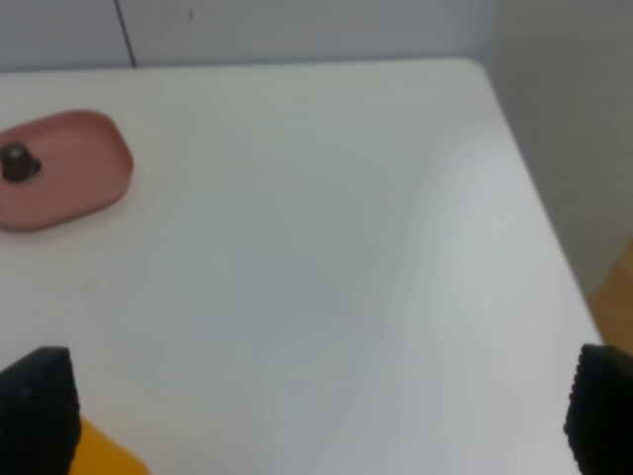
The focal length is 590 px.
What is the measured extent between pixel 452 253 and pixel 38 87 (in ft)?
1.541

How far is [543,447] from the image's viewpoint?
37.8cm

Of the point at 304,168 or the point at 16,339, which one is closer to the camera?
the point at 16,339

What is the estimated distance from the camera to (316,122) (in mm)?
597

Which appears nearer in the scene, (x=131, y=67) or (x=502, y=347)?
(x=502, y=347)

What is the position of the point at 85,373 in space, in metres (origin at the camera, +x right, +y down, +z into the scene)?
(-0.159, 0.092, 0.417)

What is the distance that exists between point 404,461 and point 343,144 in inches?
12.01

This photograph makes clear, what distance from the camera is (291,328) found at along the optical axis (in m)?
0.438

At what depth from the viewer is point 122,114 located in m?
0.608

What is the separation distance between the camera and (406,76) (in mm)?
647

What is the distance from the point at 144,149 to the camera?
1.874 feet

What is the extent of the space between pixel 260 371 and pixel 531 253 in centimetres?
23.6

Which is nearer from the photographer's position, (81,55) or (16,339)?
(16,339)

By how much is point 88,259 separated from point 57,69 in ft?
0.968

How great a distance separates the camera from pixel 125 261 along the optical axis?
1.582 feet

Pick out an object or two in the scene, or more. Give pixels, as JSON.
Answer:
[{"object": "mango", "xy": [100, 450]}]

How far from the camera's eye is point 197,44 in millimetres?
654

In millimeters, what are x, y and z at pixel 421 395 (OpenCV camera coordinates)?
(72, 103, 402)
